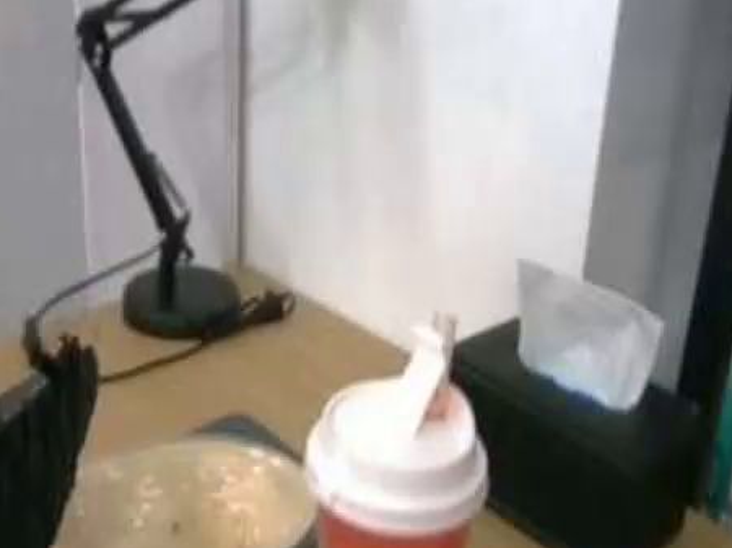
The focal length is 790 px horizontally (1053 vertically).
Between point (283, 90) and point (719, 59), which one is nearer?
point (719, 59)

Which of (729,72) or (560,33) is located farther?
(729,72)

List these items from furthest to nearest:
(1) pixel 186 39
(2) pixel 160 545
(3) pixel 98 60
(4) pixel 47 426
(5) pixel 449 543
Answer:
(1) pixel 186 39 > (3) pixel 98 60 > (2) pixel 160 545 > (5) pixel 449 543 > (4) pixel 47 426

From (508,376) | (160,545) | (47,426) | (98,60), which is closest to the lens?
(47,426)

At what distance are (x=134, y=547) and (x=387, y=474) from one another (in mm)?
288

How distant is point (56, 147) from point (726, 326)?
3.432ft

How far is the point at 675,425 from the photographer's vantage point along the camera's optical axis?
665mm

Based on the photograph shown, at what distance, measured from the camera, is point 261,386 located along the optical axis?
868 mm

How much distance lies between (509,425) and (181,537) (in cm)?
28.6

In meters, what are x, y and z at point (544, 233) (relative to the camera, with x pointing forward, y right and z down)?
(0.831, 0.185, -0.030)

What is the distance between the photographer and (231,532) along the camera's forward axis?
1.956ft

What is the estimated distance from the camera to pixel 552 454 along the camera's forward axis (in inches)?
25.92

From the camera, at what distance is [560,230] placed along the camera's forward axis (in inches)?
32.18

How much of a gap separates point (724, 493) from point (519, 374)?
1.333 feet

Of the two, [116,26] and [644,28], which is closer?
[644,28]

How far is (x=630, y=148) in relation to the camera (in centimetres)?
81.8

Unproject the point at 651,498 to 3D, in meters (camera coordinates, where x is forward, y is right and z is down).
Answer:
(0.637, 0.234, 0.138)

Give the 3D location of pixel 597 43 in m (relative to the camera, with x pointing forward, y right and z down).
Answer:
(0.766, 0.219, -0.162)

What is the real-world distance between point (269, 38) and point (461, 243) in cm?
36.5

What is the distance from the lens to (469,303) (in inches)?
35.71

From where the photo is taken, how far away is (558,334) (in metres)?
0.697

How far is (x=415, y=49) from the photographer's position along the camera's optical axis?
0.917 metres

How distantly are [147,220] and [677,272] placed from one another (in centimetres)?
80.3
